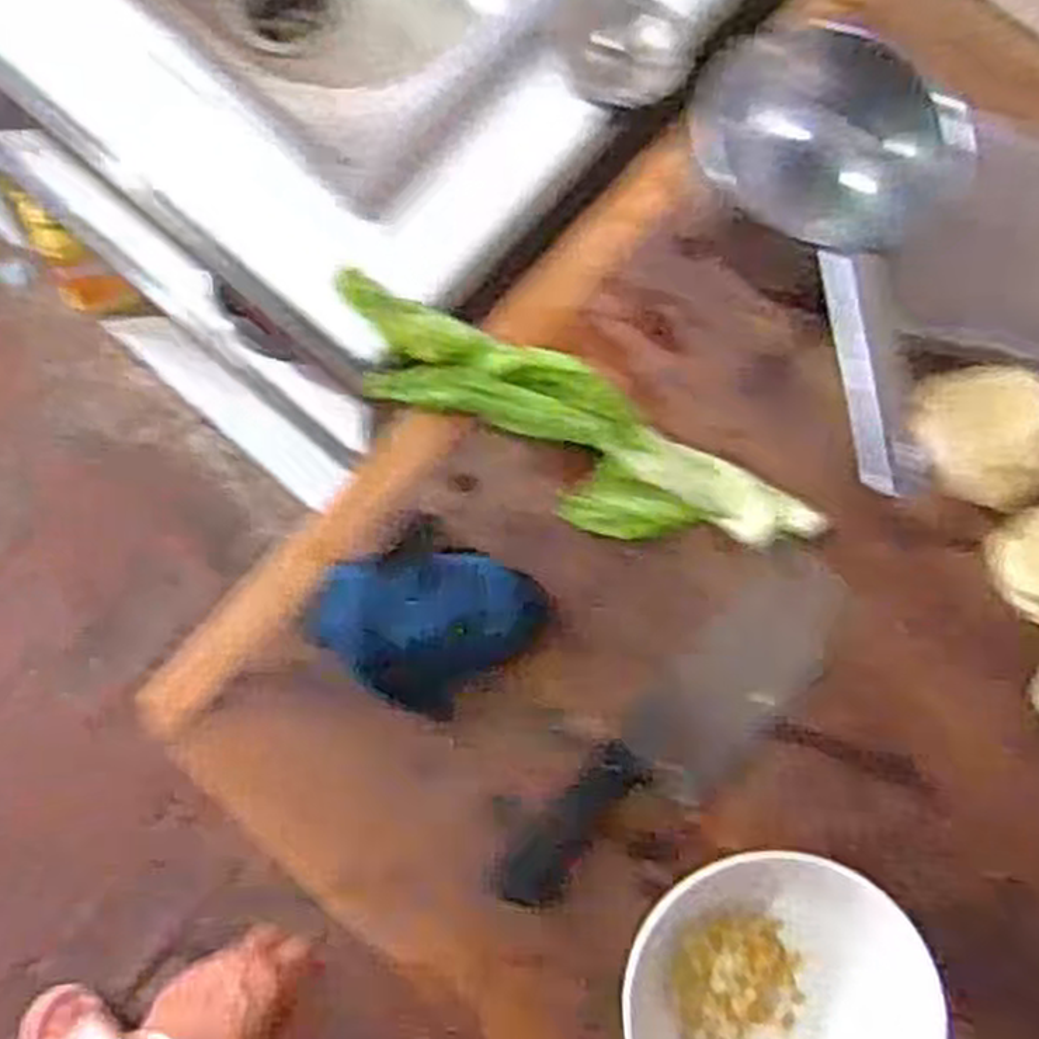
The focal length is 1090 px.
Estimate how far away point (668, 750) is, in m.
0.621
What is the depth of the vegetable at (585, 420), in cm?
66.0
